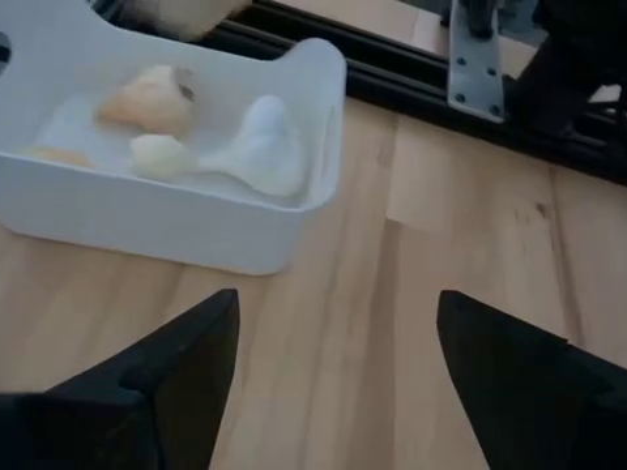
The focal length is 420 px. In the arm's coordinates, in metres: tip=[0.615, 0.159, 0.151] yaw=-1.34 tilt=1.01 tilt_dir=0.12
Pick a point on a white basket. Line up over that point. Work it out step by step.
White basket: pixel (224, 229)
Spot straight below the gripper: (281, 433)
Error right in the picture ≈ -0.039 m
Error up in the picture ≈ 0.078 m
Picture right, in the arm's axes = (cos(yaw), sin(yaw)) = (cos(-1.34), sin(-1.34)) = (0.229, -0.973)
Picture up, in the arm's axes = (-sin(yaw), cos(yaw)) = (0.973, 0.229)
Move = error right × picture right + error up × picture up = -0.039 × (0.229, -0.973) + 0.078 × (0.973, 0.229) = (0.067, 0.056) m
Target = tip + move = (0.615, 0.159) + (0.067, 0.056) = (0.682, 0.215) m
Length of the move = √(0.067² + 0.056²) = 0.087 m
Lined up before the move (within 0.02 m)? 0.087 ≥ 0.02, so no
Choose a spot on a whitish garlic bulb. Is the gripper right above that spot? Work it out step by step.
Whitish garlic bulb: pixel (152, 105)
Spot straight below the gripper: (281, 433)
Error right in the picture ≈ -0.096 m
Error up in the picture ≈ 0.177 m
Picture right, in the arm's axes = (cos(yaw), sin(yaw)) = (cos(-1.34), sin(-1.34)) = (0.229, -0.973)
Picture up, in the arm's axes = (-sin(yaw), cos(yaw)) = (0.973, 0.229)
Move = error right × picture right + error up × picture up = -0.096 × (0.229, -0.973) + 0.177 × (0.973, 0.229) = (0.150, 0.134) m
Target = tip + move = (0.615, 0.159) + (0.150, 0.134) = (0.765, 0.293) m
Length of the move = √(0.150² + 0.134²) = 0.201 m
Lined up (within 0.02 m)? 0.201 ≥ 0.02, so no
